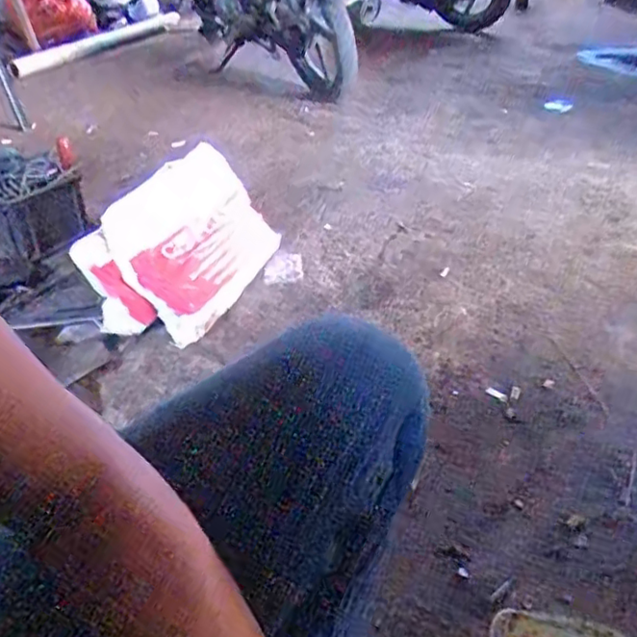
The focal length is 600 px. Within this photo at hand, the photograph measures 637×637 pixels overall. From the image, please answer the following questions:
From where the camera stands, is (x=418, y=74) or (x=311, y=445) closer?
(x=311, y=445)

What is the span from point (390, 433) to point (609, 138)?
4.604 ft

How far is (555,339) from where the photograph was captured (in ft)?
3.90

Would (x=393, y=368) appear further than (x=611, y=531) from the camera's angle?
Yes

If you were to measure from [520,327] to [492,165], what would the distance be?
970 millimetres

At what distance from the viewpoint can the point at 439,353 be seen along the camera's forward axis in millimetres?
1210

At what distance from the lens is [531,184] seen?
189.7 centimetres

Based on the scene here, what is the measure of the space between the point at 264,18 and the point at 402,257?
167.3cm

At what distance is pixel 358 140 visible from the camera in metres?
2.10

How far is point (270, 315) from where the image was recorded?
1326mm

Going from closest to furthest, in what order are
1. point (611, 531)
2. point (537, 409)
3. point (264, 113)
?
point (611, 531) < point (537, 409) < point (264, 113)

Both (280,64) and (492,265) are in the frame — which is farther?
(280,64)

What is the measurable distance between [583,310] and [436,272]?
13.00 inches

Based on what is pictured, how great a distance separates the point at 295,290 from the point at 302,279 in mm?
56

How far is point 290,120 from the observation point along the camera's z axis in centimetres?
241.0

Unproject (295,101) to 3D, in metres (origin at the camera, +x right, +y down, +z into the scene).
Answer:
(-0.092, -0.886, 2.470)

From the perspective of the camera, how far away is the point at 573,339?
1.18 metres

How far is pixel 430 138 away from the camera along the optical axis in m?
2.05

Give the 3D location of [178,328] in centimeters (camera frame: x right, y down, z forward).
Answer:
(-28.1, 2.0, 121.4)

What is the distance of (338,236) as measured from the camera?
1.59 m

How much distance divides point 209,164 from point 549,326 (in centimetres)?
88.9

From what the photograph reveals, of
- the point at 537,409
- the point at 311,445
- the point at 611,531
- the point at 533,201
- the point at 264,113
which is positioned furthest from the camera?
the point at 264,113

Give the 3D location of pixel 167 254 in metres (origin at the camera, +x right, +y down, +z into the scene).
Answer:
(-0.306, -0.130, 1.229)
